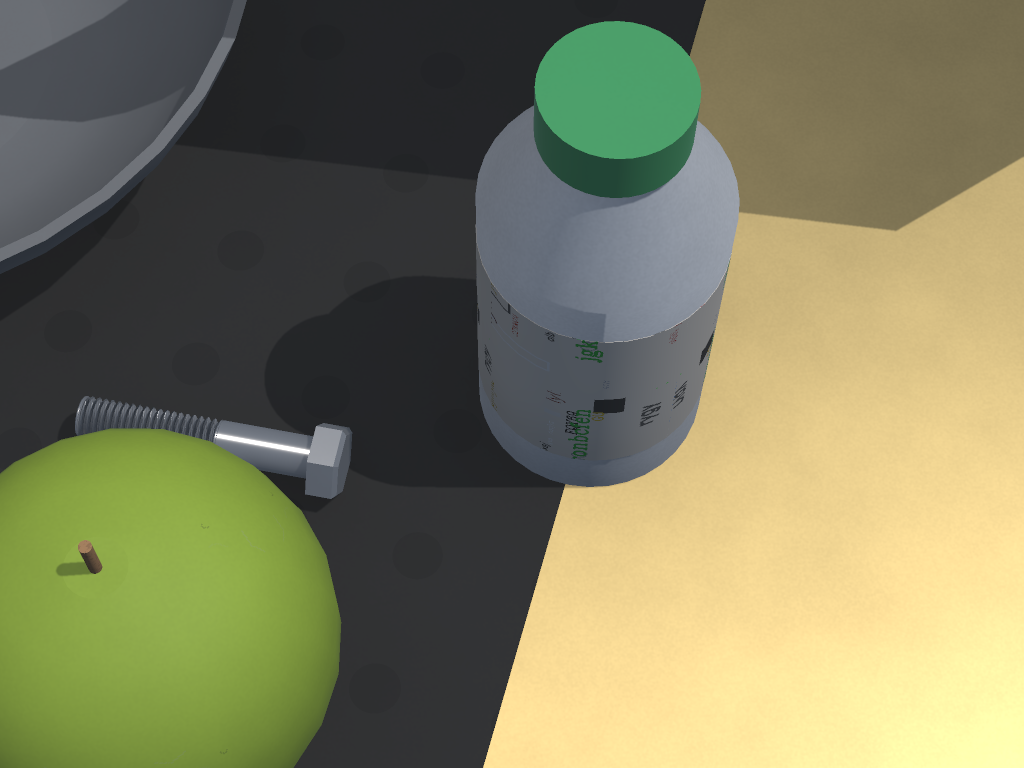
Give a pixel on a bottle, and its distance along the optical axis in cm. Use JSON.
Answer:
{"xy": [601, 259], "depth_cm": 36.5}

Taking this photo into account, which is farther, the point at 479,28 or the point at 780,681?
the point at 479,28

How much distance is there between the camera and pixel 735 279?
47.2cm

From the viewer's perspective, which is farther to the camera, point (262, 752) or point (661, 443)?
point (661, 443)

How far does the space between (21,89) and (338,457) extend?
13.6 cm

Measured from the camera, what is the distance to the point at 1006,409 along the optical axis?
0.457m

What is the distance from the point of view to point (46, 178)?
47.4 cm

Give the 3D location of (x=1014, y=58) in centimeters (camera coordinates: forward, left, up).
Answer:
(50.1, -12.9, 8.4)

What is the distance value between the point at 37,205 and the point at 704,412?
0.166 m

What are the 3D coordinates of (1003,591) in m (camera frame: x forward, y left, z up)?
(0.436, -0.110, -0.047)

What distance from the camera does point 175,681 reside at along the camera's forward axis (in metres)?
0.352

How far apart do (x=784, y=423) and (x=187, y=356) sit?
0.141 m

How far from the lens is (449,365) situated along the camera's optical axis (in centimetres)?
46.0

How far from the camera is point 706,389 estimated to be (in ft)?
1.504

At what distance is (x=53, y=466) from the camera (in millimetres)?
371

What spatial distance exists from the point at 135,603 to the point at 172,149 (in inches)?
6.57

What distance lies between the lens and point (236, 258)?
18.62 inches

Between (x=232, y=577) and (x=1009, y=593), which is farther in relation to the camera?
(x=1009, y=593)
